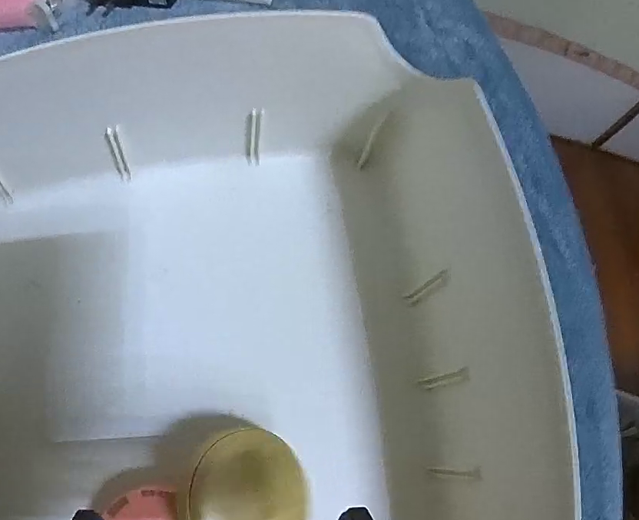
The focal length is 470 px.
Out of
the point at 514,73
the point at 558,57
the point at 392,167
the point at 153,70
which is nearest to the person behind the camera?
the point at 153,70

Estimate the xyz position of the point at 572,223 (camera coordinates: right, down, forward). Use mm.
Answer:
(147, -31, 249)

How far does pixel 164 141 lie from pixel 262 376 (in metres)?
0.107

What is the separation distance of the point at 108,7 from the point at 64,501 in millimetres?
280

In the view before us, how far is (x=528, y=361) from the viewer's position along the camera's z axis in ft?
0.425

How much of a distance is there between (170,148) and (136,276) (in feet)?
0.191

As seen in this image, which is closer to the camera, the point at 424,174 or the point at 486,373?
the point at 486,373

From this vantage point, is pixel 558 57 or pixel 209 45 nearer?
pixel 209 45

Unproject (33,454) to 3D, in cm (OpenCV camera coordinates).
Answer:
(-11.3, 7.3, 15.2)

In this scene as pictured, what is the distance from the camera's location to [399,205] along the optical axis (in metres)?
0.207

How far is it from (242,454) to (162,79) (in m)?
0.136

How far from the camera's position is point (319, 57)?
16.7cm

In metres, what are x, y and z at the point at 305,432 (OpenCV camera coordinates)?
(-0.005, 0.067, 0.177)

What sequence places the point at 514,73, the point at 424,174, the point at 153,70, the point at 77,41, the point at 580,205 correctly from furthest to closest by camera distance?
the point at 580,205 > the point at 514,73 > the point at 424,174 > the point at 153,70 > the point at 77,41

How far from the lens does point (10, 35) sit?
0.233 metres

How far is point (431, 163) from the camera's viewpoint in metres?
0.179

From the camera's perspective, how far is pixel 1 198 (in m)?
0.186

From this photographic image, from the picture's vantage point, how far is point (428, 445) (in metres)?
0.180

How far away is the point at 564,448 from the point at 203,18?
0.541 feet

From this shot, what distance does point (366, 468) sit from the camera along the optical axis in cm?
17.6

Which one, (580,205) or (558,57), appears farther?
(580,205)

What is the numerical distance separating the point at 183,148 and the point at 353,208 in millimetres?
79

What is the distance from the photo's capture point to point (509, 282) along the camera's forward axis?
13.9 centimetres
